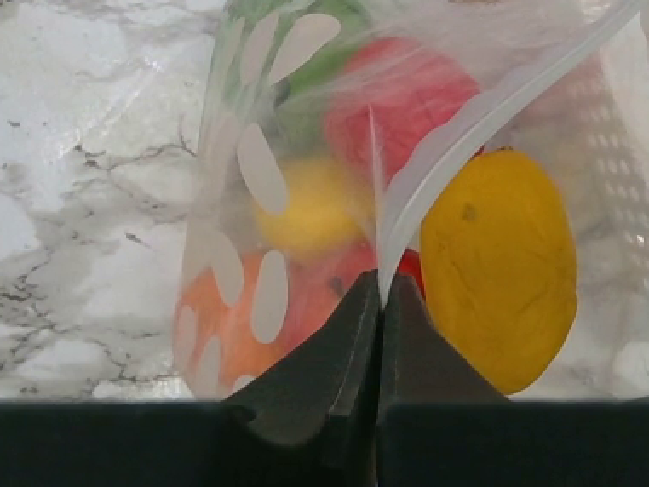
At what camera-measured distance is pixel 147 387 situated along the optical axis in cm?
38.7

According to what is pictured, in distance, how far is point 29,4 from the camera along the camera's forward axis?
358mm

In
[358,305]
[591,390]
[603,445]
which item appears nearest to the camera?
[603,445]

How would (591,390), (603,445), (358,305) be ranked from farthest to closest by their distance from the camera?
(591,390) > (358,305) > (603,445)

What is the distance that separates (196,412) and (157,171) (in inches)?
13.72

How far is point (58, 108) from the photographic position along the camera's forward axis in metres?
0.365

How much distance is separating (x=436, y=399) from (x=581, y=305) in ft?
1.119

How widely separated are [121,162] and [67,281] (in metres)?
0.070

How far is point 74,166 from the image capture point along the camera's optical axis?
0.369 meters

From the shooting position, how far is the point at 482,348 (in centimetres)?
21.6

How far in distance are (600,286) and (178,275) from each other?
0.801ft

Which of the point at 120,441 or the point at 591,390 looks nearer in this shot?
the point at 120,441

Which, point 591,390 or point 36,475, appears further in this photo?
point 591,390

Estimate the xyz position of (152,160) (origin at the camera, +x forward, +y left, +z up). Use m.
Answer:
(0.370, 0.091, 0.045)

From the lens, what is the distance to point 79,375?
15.15 inches

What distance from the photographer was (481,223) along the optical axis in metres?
0.219

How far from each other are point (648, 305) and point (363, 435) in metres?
0.395

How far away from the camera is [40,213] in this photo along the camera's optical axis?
0.373 metres

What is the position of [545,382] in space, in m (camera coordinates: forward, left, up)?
(0.393, -0.133, -0.084)

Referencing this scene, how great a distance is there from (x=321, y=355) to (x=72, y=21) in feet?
1.051

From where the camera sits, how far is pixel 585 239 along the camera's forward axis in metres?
0.380

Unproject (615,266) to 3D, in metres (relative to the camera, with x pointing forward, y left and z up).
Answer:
(0.384, -0.175, -0.014)

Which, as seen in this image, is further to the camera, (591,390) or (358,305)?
(591,390)
